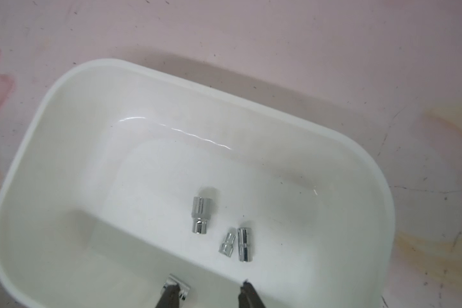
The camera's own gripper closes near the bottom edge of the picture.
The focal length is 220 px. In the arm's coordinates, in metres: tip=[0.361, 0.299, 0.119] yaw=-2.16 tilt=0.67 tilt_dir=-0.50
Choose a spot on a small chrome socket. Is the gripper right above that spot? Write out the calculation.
Small chrome socket: at (244, 230)
Spot straight below the gripper: (214, 259)
Error right in the image ≈ 0.027 m
Error up in the image ≈ 0.023 m
Image right, in the arm's axes = (cos(yaw), sin(yaw)) = (cos(-2.16), sin(-2.16)) = (-0.556, -0.831)
Image up, in the arm's axes = (-sin(yaw), cos(yaw)) = (0.831, -0.556)
Move = error right * image right + error up * image up = 0.027 * (-0.556, -0.831) + 0.023 * (0.831, -0.556) = (0.004, -0.035) m
New position = tip + move = (0.361, 0.299) + (0.004, -0.035) = (0.365, 0.264) m
Length of the move = sqrt(0.004^2 + (-0.035)^2) = 0.035 m
Lined up (within 0.02 m)? 0.035 >= 0.02, so no
